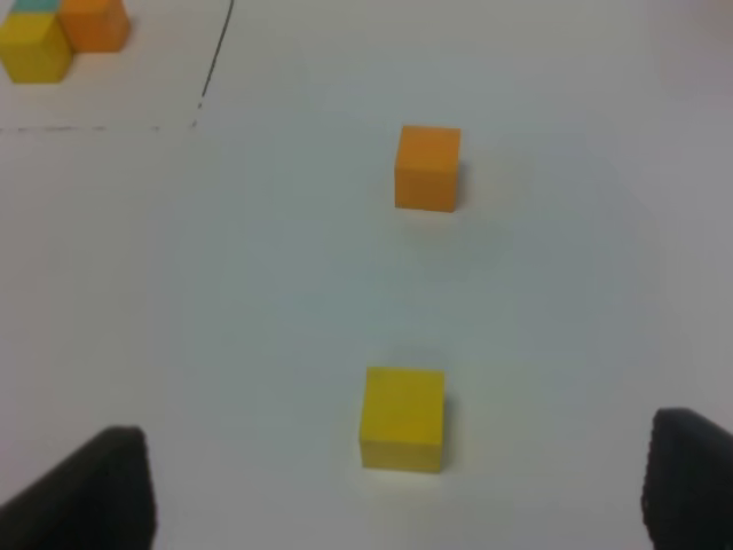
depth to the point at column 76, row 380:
334 mm
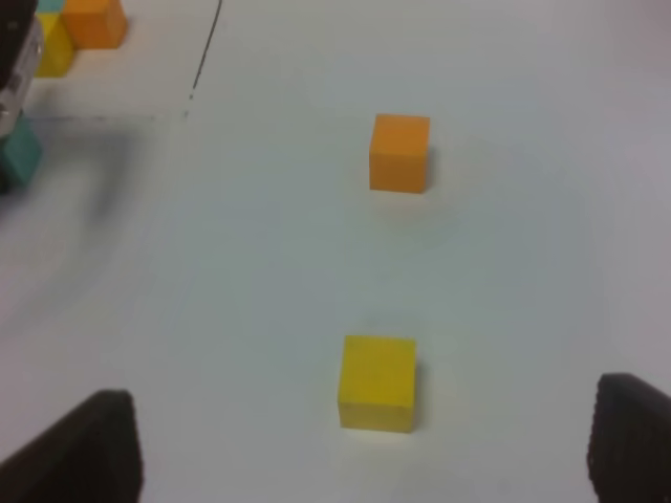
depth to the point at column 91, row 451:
99 mm
